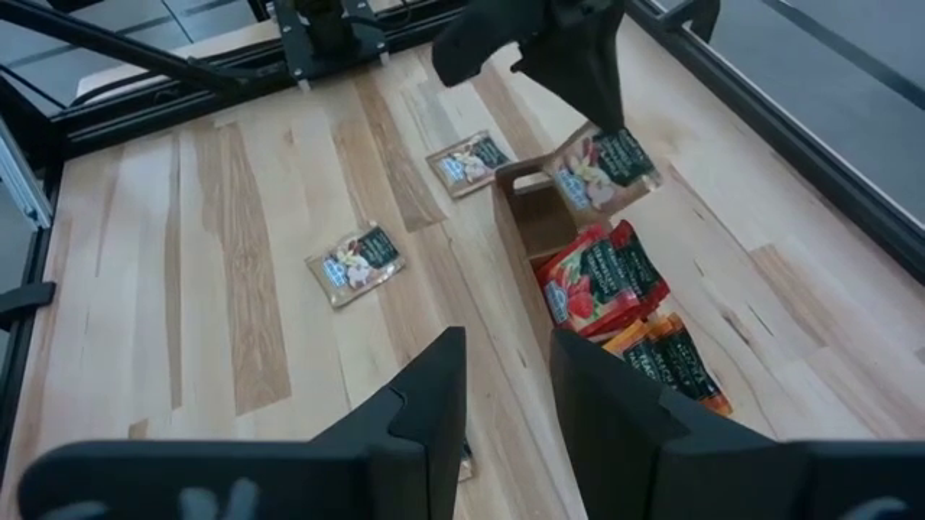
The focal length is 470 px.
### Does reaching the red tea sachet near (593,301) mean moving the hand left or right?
right

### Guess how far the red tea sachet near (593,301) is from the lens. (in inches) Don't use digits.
thirteen inches

